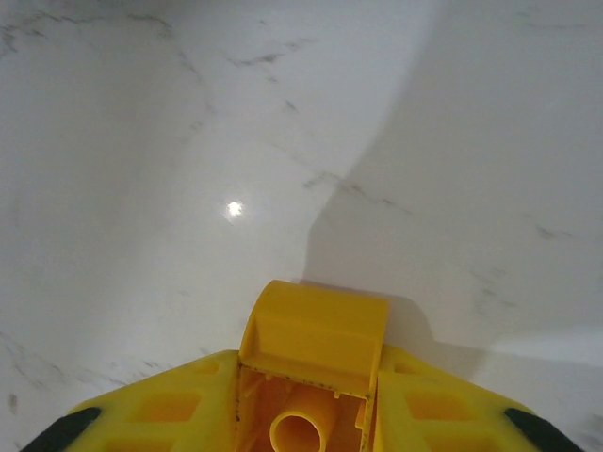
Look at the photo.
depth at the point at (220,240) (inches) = 4
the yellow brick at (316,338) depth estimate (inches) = 3
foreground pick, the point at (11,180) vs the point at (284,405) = point at (284,405)
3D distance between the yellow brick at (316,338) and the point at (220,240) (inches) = 2
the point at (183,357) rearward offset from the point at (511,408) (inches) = 2
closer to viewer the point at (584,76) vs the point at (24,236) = point at (584,76)
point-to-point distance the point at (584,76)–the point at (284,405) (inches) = 4
